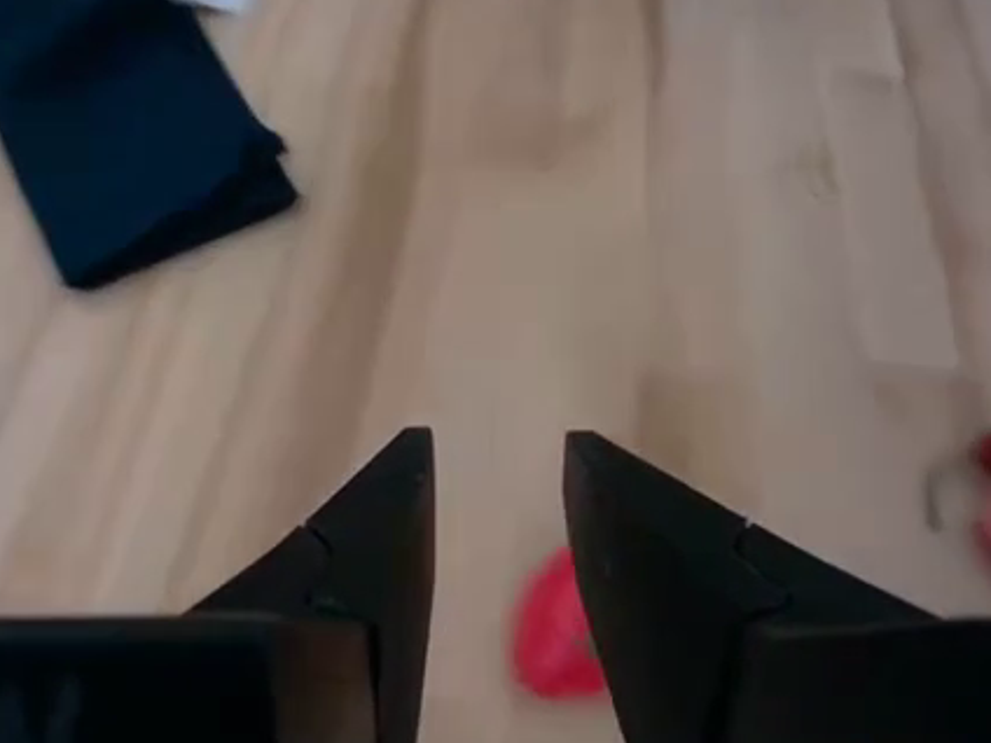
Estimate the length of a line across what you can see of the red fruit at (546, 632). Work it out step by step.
Physical size ~ 3.8 cm
Endpoints: (531, 574), (563, 698)
Size in the image = sqrt((563 - 531)**2 + (698 - 574)**2) = 128 px
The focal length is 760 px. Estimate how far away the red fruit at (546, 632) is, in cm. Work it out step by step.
Depth = focal length * physical size / size in the image = 760 * 3.8 / 128 = 22.6 cm
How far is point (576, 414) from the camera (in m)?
0.308
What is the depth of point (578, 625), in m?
0.225
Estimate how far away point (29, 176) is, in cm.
36.1
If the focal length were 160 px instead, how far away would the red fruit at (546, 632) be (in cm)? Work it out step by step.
Depth = focal length * physical size / size in the image = 160 * 3.8 / 128 = 4.8 cm
